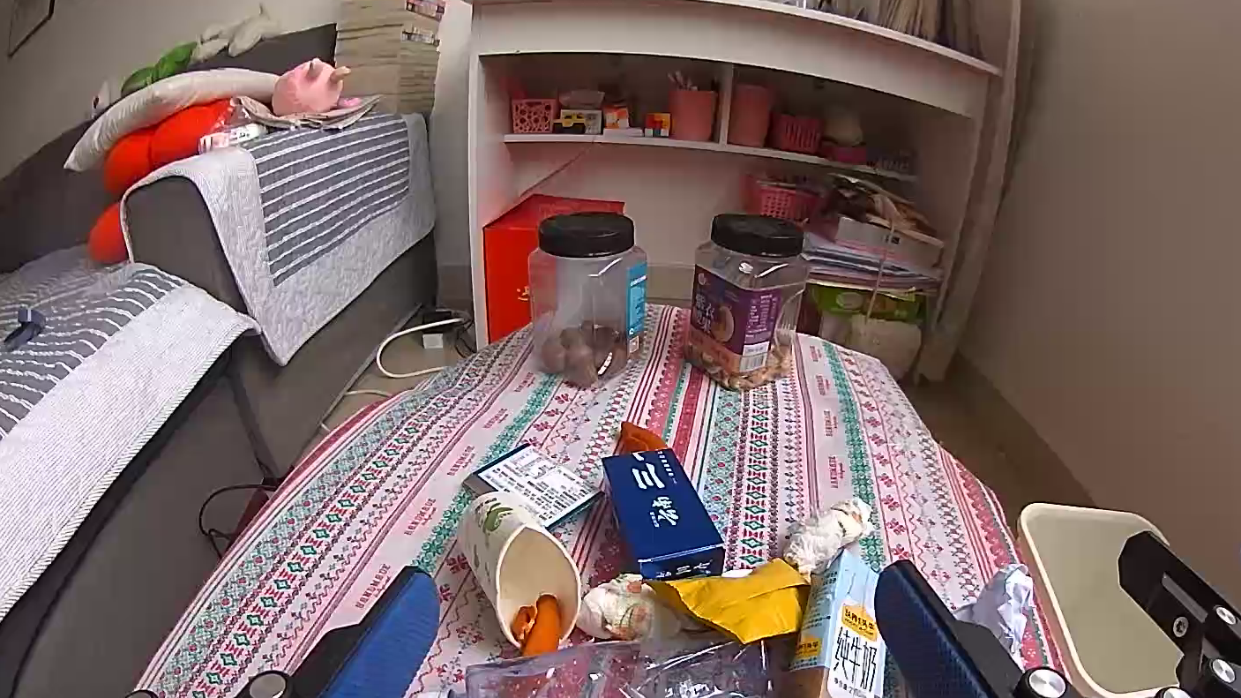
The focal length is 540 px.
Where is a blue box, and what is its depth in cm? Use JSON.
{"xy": [670, 536], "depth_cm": 32.9}
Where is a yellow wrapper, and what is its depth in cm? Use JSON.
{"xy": [754, 607], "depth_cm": 27.6}
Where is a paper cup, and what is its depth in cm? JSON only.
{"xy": [519, 563], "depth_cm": 27.9}
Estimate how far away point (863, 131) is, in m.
1.086
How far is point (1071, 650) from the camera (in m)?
0.288
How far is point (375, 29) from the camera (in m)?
0.791
